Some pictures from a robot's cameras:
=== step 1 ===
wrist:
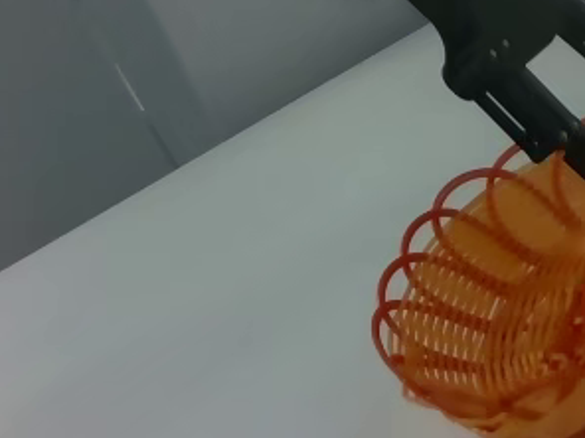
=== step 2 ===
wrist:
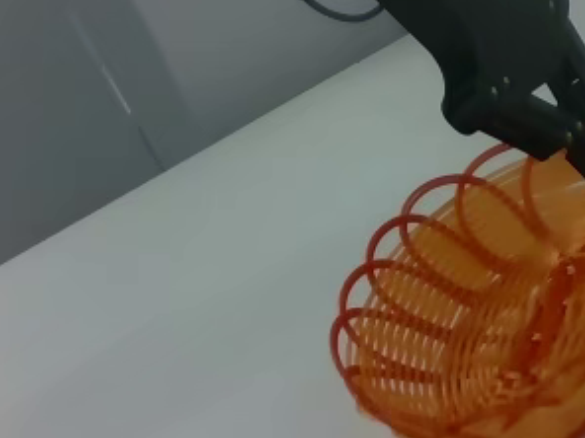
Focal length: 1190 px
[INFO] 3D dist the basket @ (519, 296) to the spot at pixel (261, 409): 12.3 cm
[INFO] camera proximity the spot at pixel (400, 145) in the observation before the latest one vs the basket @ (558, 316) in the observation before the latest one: the basket @ (558, 316) in the observation before the latest one
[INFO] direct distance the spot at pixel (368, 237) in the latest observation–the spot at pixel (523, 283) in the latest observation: 14.2 cm
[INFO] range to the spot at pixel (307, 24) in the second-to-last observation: 91.7 cm
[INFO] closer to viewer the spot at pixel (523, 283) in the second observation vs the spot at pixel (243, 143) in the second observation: the spot at pixel (523, 283) in the second observation
